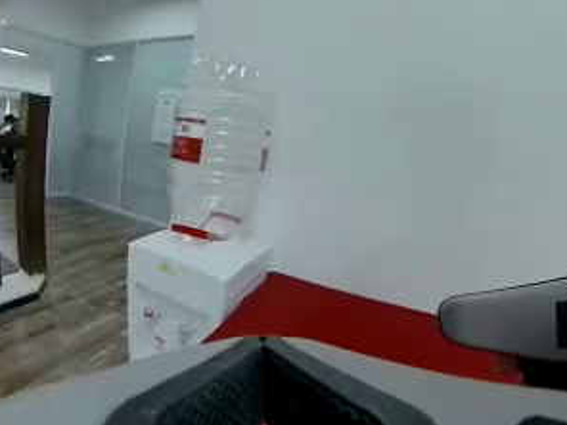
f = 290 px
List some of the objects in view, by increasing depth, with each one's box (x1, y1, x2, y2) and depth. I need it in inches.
- clear plastic water bottle: [170, 57, 272, 241]; 25.0 in
- white plastic object: [126, 230, 270, 362]; 25.5 in

